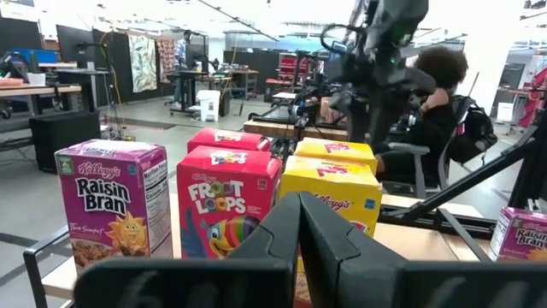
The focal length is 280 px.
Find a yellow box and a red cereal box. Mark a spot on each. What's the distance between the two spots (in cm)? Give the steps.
Yellow box: pixel (343, 183), depth ≈ 19.6 cm
Red cereal box: pixel (211, 137), depth ≈ 26.7 cm
Offset across the image ≈ 11.6 cm
Depth offset = 26.7 − 19.6 = 7.1 cm
Distance = √(offset across the image² + depth offset²) = √(11.6² + 7.1²) = 13.6 cm
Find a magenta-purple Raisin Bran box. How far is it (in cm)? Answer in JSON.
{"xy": [519, 238], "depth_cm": 48.5}
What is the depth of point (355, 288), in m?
0.052
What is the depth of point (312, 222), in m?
0.080
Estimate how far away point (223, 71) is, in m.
5.111
